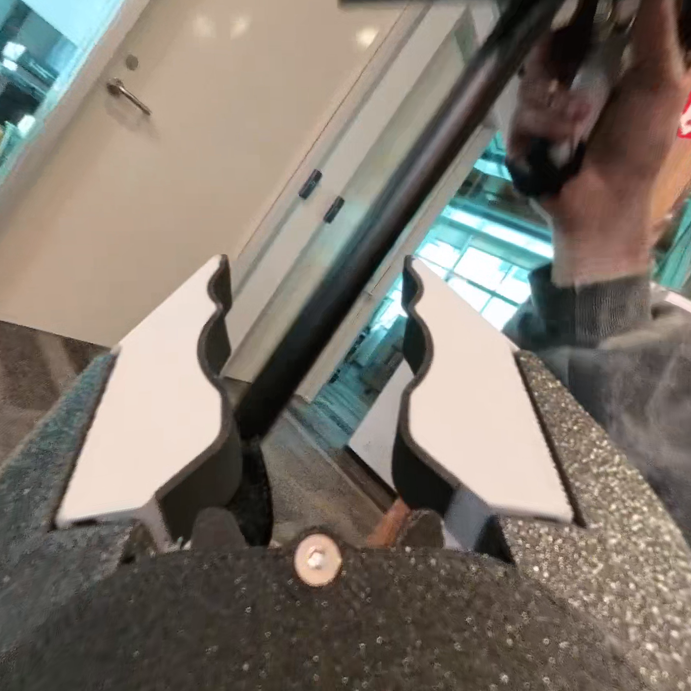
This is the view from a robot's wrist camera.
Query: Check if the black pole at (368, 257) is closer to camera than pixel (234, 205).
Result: yep
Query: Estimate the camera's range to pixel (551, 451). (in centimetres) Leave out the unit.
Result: 7.5
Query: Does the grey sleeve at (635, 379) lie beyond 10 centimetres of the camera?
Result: yep
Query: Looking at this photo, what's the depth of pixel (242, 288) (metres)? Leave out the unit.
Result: 2.115
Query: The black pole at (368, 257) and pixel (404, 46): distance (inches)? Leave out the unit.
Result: 88.1
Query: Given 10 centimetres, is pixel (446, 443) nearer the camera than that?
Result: yep
